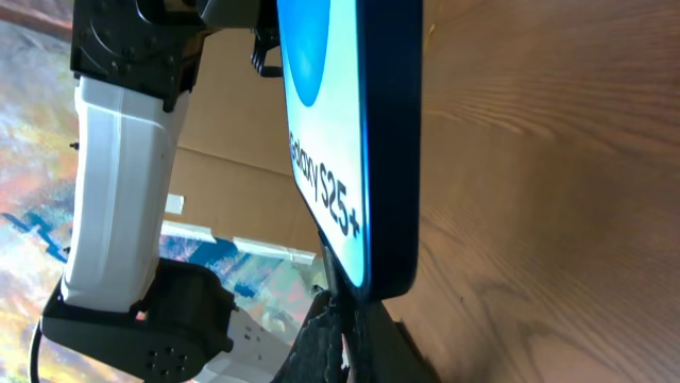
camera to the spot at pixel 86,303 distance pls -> Around 26.8 cm.
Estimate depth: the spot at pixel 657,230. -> Around 29.3 cm.
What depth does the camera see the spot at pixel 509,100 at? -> Around 51.6 cm.
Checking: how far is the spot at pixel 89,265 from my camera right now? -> Around 25.6 cm.
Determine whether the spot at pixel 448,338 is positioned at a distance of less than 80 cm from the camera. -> Yes.
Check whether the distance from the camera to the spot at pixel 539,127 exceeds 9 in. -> Yes.
